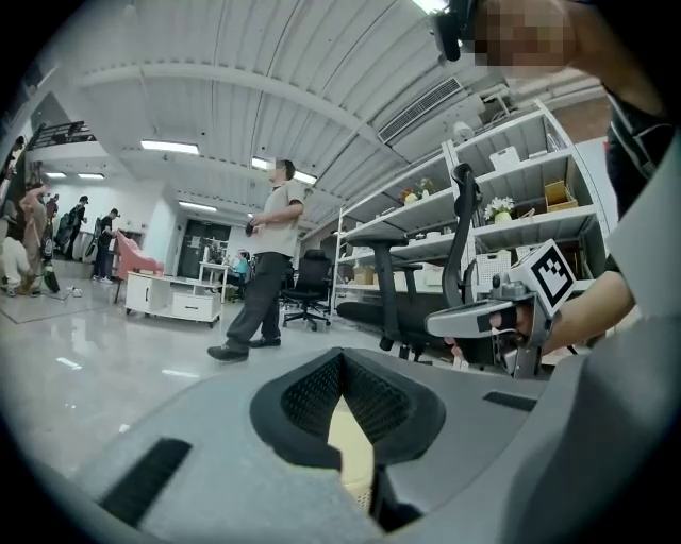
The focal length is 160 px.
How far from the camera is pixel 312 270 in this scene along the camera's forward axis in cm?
246.5

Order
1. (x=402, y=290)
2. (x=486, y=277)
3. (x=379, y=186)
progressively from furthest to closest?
(x=379, y=186), (x=402, y=290), (x=486, y=277)

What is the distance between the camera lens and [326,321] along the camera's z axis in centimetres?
245.4

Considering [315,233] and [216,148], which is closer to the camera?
[216,148]

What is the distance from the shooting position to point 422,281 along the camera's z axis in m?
1.295

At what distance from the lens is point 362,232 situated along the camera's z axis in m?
2.366

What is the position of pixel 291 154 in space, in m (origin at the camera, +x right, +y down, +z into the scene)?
(-0.914, -2.160, 2.587)

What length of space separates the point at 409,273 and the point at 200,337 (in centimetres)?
171.3

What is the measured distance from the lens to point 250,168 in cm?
285.6

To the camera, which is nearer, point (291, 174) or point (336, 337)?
point (291, 174)

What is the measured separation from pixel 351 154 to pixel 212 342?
3333 millimetres

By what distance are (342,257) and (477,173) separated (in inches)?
86.80

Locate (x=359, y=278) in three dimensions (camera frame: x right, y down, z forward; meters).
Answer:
(0.262, 0.134, 2.150)

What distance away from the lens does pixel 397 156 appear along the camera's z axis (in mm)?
2219

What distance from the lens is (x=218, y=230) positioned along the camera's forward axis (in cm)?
471.5

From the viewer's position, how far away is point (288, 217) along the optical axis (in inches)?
42.04

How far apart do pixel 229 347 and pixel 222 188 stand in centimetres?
465.5

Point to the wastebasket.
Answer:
[351,452]
